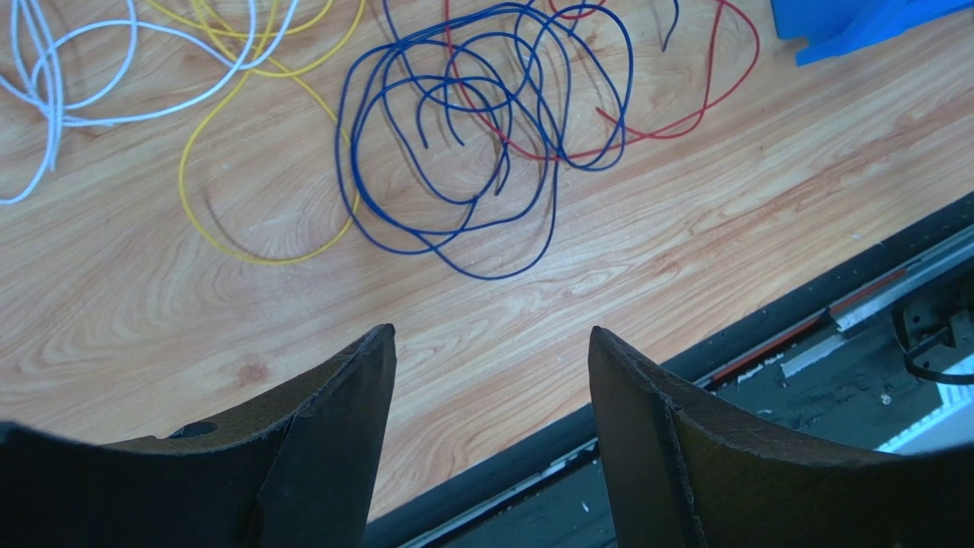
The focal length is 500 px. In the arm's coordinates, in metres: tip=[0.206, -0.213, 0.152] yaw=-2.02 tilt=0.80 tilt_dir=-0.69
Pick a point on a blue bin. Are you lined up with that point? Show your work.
Blue bin: pixel (843, 25)
Where the gripper would land, going straight down: (434, 284)
Offset right in the picture: about 0.217 m
Offset up in the picture: about 0.147 m
Picture right, in the arm's axes = (cos(yaw), sin(yaw)) = (cos(-2.02), sin(-2.02)) = (-0.434, -0.901)
Picture up, in the arm's axes = (-sin(yaw), cos(yaw)) = (0.901, -0.434)
Move = offset right * picture right + offset up * picture up = 0.217 * (-0.434, -0.901) + 0.147 * (0.901, -0.434) = (0.038, -0.259) m
New position = tip + move = (0.206, -0.213) + (0.038, -0.259) = (0.244, -0.472) m
Length of the move = sqrt(0.038^2 + (-0.259)^2) = 0.262 m
Lined up (within 0.02 m)? 0.262 >= 0.02, so no
